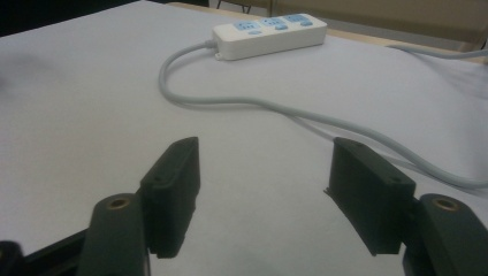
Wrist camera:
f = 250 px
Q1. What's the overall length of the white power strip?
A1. 0.166 m

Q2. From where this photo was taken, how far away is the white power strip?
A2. 0.339 m

